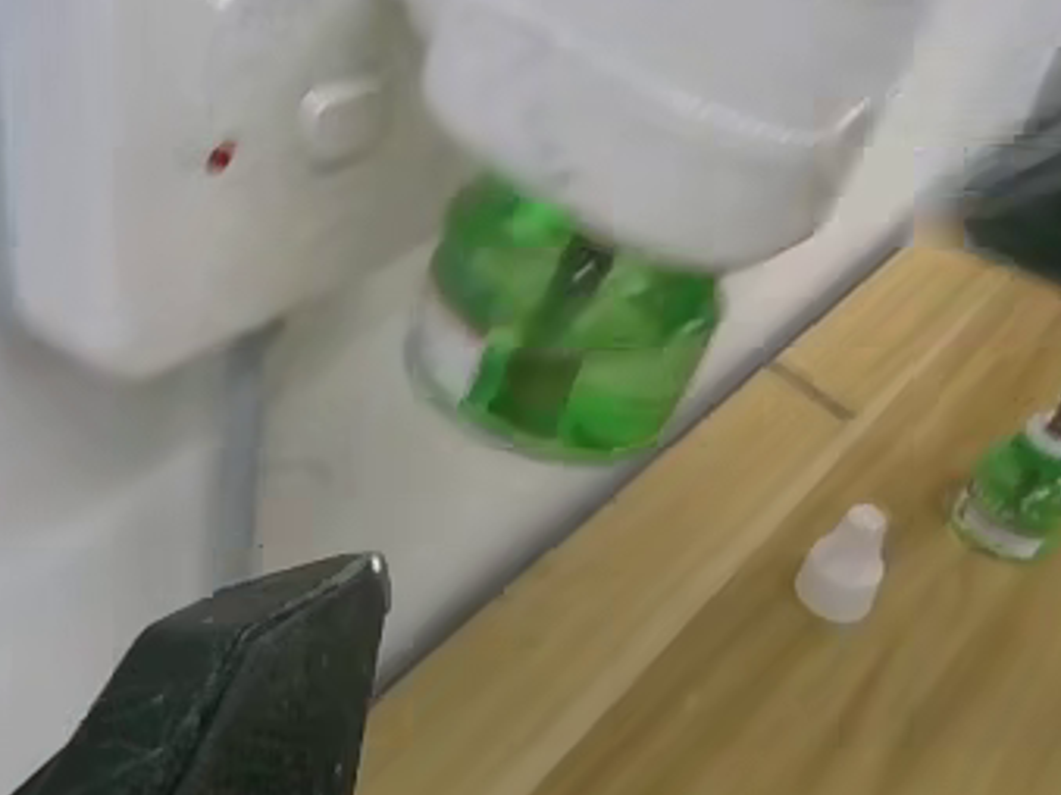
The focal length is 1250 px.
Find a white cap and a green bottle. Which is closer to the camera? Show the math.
White cap: at (843, 574), depth ≈ 41.9 cm
Green bottle: at (1015, 505), depth ≈ 46.5 cm
Compare the depths: 41.9 < 46.5
Closer to the camera: white cap
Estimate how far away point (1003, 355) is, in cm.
58.4
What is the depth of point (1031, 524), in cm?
46.7
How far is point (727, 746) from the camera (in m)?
0.377
